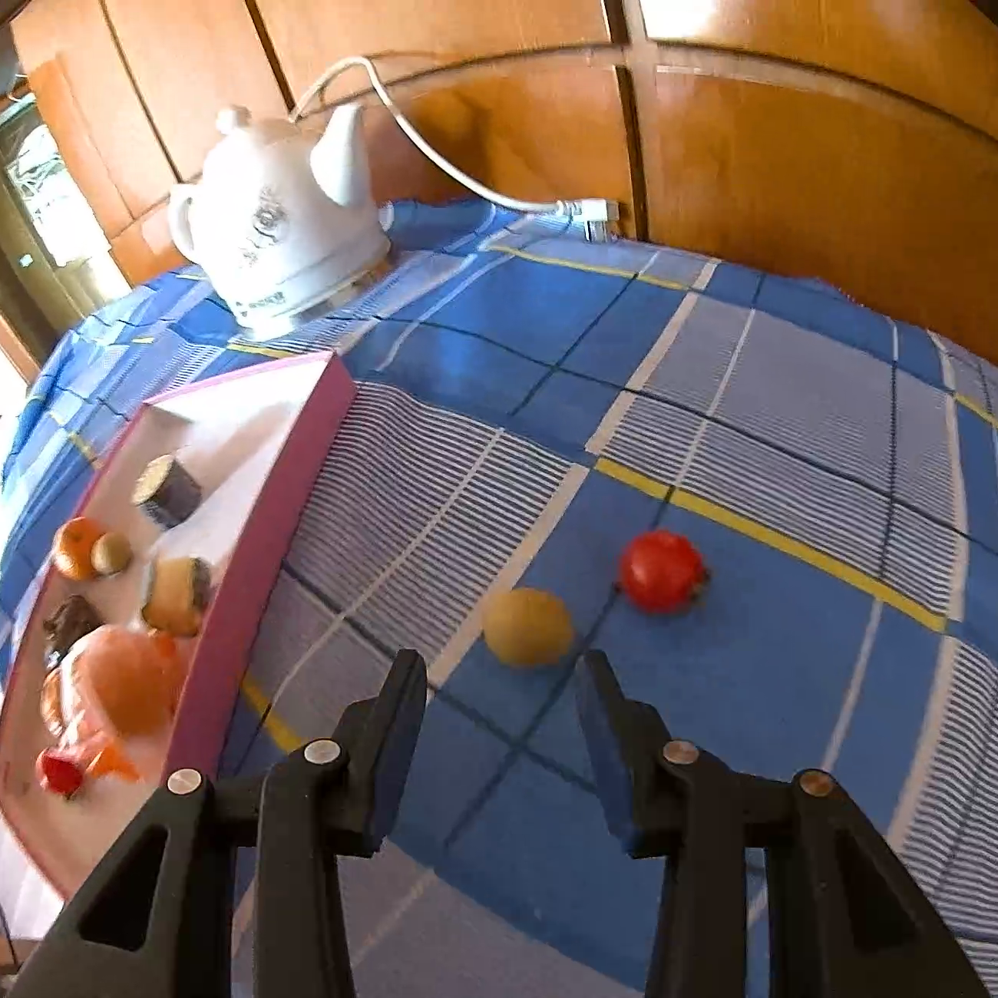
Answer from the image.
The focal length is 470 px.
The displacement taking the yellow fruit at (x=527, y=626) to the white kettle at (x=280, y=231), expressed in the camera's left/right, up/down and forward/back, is 16.2 centimetres to the left, 24.0 centimetres up and 11.1 centimetres forward.
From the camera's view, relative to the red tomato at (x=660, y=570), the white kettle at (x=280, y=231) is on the left.
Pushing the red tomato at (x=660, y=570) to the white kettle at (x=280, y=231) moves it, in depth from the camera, farther
